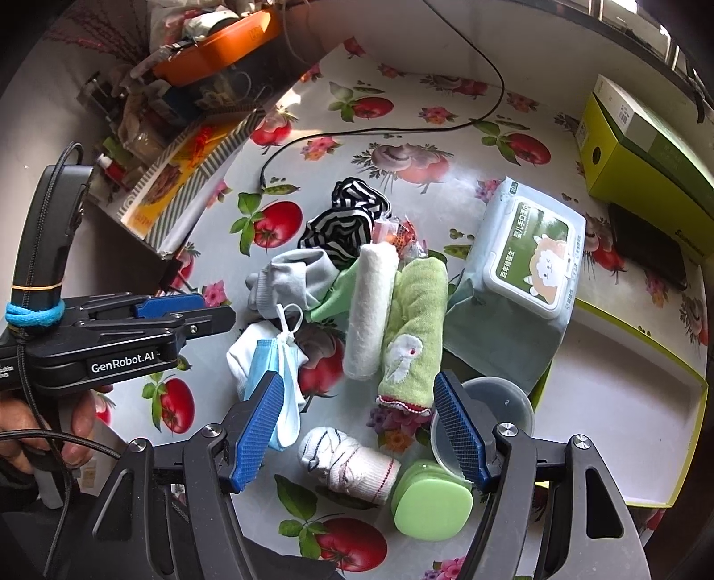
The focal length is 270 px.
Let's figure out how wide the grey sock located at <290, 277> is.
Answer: about 2.0 inches
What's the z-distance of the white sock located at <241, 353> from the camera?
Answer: about 8.9 inches
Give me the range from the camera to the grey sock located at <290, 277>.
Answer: about 9.0 inches
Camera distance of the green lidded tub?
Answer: about 5.3 inches
